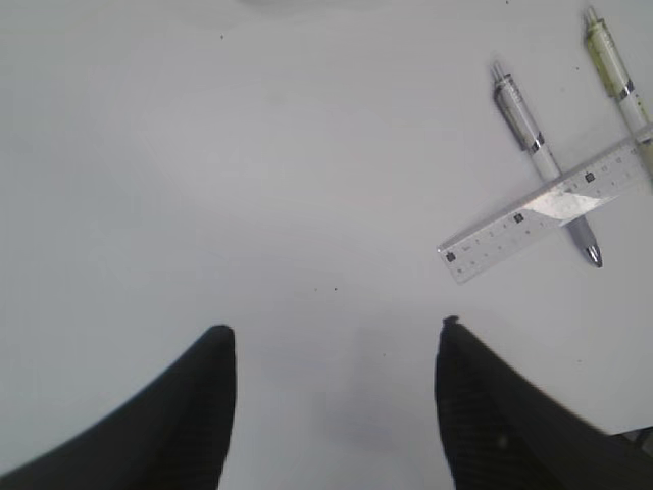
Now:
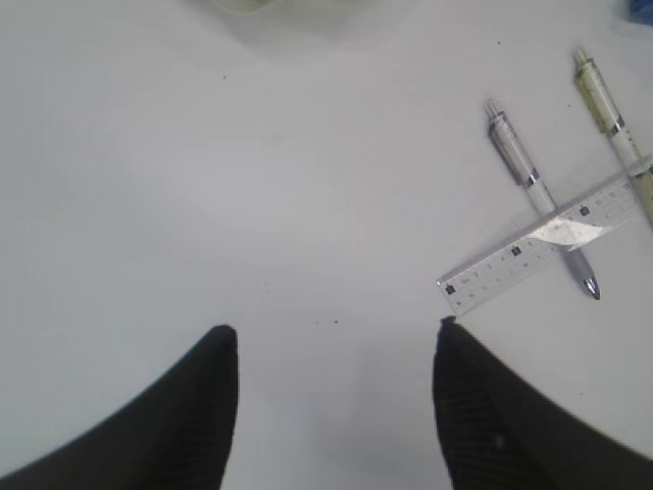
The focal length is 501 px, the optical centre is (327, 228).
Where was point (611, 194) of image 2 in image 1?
[618, 160]
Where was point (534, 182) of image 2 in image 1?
[539, 147]
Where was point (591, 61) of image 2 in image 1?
[601, 22]
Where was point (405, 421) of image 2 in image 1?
[403, 386]
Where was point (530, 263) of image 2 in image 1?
[532, 231]
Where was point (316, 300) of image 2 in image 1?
[316, 267]
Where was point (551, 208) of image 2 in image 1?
[556, 174]
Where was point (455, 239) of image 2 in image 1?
[457, 205]
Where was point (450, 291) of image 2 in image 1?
[451, 258]
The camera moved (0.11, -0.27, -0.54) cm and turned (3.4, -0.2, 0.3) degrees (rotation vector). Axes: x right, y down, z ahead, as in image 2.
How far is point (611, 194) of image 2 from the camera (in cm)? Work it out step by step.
Match in image 1: (618, 160)
Lens distortion: small
With the camera's turn undone = (618, 160) rotated by (-3.4, 0.2, -0.3) degrees = (618, 188)
Disparity in x = 618 - 611 = 7 px, too small to triangulate
Estimated depth ≈ 32.5 cm
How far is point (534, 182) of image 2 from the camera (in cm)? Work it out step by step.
Match in image 1: (539, 147)
Lens distortion: small
With the camera's turn undone = (539, 147) rotated by (-3.4, 0.2, -0.3) degrees = (539, 176)
Disparity in y = 176 - 182 = -6 px, too small to triangulate
Estimated depth ≈ 32.8 cm
